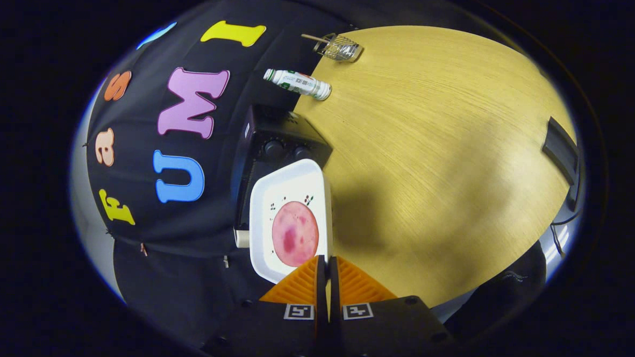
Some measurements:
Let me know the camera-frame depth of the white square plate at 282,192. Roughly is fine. about 23 centimetres
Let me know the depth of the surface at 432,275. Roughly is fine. about 17 centimetres
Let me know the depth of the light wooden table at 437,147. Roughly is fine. about 20 centimetres
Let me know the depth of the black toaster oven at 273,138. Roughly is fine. about 33 centimetres
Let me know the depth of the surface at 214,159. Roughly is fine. about 75 centimetres
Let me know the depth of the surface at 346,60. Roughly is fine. about 39 centimetres
